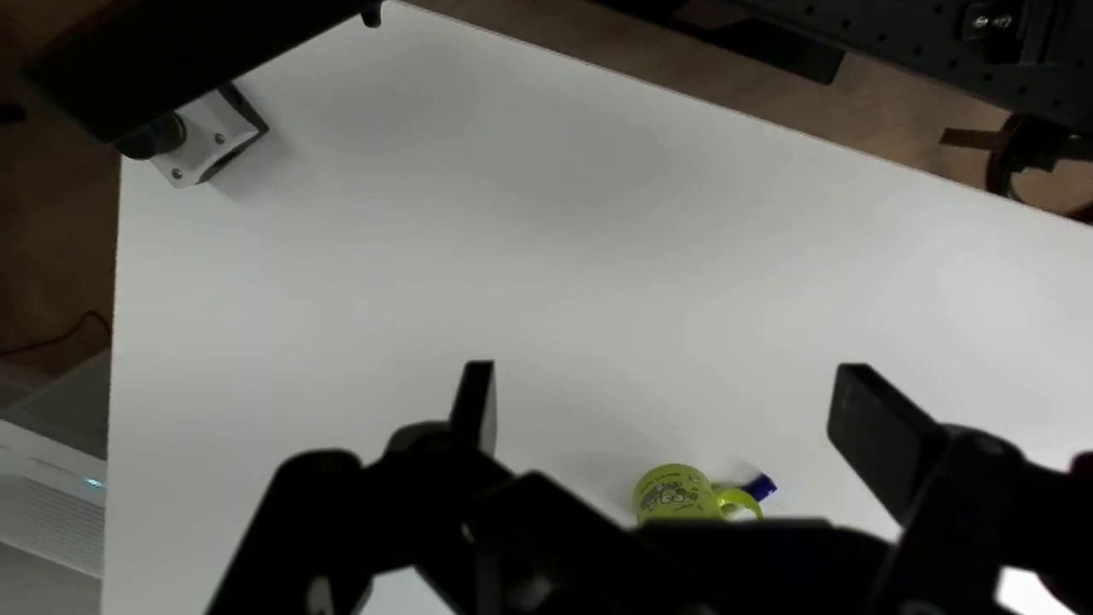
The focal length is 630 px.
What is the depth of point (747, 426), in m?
0.637
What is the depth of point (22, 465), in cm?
98.4
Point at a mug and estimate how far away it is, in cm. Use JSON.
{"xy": [677, 494], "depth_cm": 61.2}
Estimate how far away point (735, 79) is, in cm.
125.1
